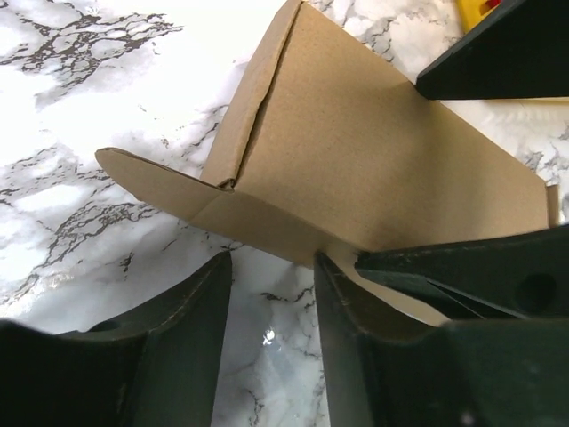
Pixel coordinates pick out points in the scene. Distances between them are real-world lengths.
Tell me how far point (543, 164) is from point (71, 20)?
13.82 inches

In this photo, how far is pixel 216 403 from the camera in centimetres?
14.2

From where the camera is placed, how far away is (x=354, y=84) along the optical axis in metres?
0.144

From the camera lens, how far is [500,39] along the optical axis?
0.127m

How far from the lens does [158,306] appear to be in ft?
0.290

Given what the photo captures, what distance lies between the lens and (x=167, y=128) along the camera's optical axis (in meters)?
0.154

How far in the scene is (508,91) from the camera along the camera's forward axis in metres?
0.146

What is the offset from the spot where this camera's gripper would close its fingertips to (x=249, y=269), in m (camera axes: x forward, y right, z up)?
(0.010, -0.011, -0.005)

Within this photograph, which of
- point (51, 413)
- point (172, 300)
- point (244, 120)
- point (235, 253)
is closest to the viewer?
point (51, 413)

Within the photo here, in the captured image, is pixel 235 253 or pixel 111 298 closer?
pixel 111 298

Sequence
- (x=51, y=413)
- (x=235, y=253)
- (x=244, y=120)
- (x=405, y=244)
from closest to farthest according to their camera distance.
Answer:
1. (x=51, y=413)
2. (x=244, y=120)
3. (x=405, y=244)
4. (x=235, y=253)

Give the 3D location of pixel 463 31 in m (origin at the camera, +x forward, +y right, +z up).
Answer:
(0.280, 0.144, 0.152)

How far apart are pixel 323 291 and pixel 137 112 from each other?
112 mm

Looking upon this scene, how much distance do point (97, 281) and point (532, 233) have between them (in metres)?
0.138

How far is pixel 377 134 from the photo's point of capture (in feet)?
0.470

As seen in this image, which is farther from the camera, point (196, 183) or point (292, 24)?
point (292, 24)

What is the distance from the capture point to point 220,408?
0.466 ft

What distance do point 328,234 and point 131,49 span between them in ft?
0.396

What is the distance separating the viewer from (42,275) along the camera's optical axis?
0.405 feet

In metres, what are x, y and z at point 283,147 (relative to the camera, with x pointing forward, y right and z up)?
(0.117, -0.001, 0.024)

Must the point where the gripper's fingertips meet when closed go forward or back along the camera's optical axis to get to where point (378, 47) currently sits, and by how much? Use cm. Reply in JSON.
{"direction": "forward", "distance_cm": 7.9}

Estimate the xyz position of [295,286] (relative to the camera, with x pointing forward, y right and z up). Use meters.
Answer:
(0.168, 0.004, -0.033)

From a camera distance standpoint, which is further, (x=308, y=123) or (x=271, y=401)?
(x=271, y=401)

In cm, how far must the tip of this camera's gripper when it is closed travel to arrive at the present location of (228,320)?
3.2

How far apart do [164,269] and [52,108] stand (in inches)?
3.01

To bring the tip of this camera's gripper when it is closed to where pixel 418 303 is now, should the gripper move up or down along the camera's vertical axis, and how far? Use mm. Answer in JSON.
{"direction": "down", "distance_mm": 22}

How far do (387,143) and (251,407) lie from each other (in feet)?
0.413
